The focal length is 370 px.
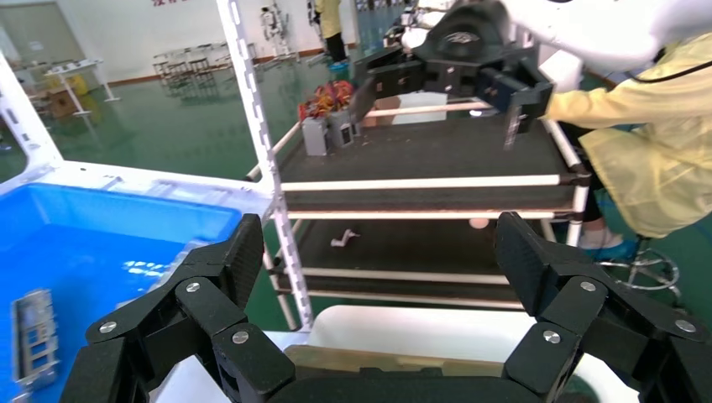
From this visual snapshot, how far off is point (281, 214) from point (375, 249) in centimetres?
88.6

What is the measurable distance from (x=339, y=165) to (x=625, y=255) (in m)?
1.515

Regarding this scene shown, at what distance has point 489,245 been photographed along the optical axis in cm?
147.8

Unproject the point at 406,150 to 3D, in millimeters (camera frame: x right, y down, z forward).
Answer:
(199, -220, 1456)

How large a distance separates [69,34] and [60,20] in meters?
0.193

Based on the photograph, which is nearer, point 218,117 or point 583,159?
point 583,159

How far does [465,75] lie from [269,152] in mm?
417

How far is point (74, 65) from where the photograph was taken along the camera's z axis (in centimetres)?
524.9

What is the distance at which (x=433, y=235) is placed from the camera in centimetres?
157.7

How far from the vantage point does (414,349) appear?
2.364 ft

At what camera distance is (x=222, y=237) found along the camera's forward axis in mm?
533

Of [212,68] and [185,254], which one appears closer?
[185,254]

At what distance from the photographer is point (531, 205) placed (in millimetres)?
1062

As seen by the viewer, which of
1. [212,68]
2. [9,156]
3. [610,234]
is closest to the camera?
[610,234]

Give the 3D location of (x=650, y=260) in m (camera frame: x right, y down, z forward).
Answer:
(1.466, 0.274, 1.807)

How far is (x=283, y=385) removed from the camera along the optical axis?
0.074m

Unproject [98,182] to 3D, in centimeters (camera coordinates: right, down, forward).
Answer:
(-50.3, -4.5, 70.6)

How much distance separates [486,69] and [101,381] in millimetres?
306

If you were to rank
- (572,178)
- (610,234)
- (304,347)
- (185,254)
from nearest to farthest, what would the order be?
(185,254) < (304,347) < (572,178) < (610,234)

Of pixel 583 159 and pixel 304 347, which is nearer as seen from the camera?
pixel 304 347

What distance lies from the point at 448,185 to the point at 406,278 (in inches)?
17.41

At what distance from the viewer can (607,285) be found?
0.345 ft

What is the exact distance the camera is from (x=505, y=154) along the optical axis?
128.1cm
